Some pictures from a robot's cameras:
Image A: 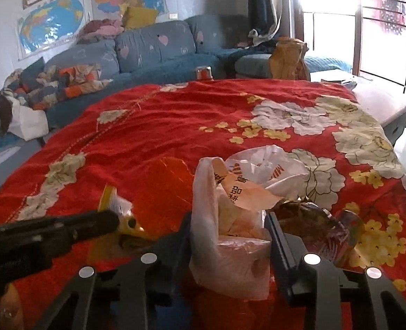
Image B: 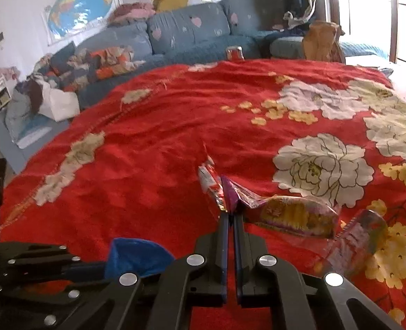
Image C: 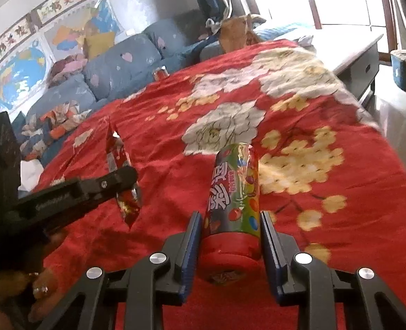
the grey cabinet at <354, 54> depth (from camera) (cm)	66
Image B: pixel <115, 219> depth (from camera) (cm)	22
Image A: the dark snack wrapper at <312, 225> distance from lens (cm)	16
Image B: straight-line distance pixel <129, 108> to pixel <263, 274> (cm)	48
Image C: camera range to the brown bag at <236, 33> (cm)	82
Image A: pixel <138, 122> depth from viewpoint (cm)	44
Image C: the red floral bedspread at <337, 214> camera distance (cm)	12
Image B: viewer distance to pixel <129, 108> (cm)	47
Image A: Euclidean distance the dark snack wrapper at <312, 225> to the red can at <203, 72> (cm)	76
